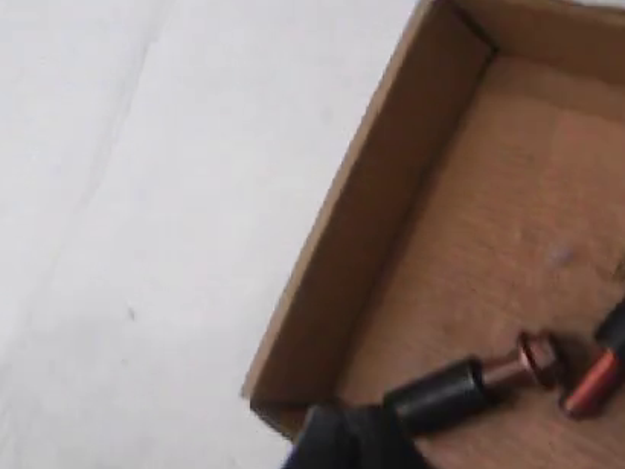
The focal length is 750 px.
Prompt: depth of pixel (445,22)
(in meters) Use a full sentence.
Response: The camera is separated from pixel (445,22) by 0.245 m.

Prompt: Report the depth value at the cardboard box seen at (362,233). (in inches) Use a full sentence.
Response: The camera sees the cardboard box seen at (362,233) at a depth of 10.1 in.

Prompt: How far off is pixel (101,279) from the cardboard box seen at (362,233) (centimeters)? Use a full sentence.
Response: The distance separating the cardboard box seen at (362,233) and pixel (101,279) is roughly 15.8 cm.

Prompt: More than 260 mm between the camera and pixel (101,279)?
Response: yes

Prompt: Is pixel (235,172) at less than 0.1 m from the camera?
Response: no

